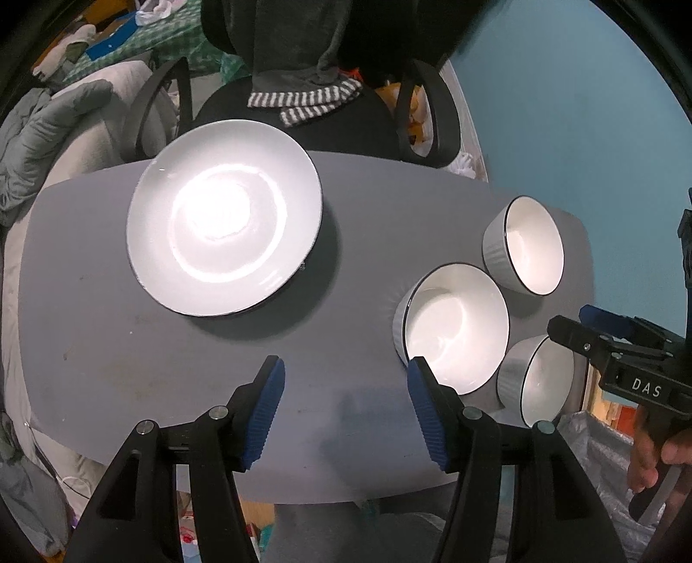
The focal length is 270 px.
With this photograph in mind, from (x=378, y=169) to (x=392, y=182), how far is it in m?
0.02

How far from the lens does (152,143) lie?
314 millimetres

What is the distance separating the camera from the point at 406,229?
0.25 metres

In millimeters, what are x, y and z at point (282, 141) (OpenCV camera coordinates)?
(-49, -120, 186)

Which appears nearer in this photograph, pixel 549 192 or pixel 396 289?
pixel 396 289

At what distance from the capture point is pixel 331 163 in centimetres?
24.4

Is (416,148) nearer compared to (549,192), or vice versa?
(549,192)

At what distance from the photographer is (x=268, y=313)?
0.752 ft

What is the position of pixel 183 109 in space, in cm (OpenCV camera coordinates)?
(-35.0, -39.6, 39.7)

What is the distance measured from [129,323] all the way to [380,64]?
102.5cm

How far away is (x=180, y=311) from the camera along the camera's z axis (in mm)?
165

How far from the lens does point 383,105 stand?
474 millimetres

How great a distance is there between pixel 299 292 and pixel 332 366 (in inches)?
2.89

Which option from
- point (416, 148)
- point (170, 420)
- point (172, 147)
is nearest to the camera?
point (172, 147)

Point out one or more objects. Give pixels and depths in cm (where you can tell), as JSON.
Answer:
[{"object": "blue wall", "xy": [583, 108]}, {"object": "black office chair", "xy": [350, 131], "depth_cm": 46.6}, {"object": "grey table", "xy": [354, 208], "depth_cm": 24.4}]

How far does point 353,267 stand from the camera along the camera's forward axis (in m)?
0.24

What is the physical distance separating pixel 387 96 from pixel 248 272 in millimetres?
724

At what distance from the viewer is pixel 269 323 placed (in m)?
0.23
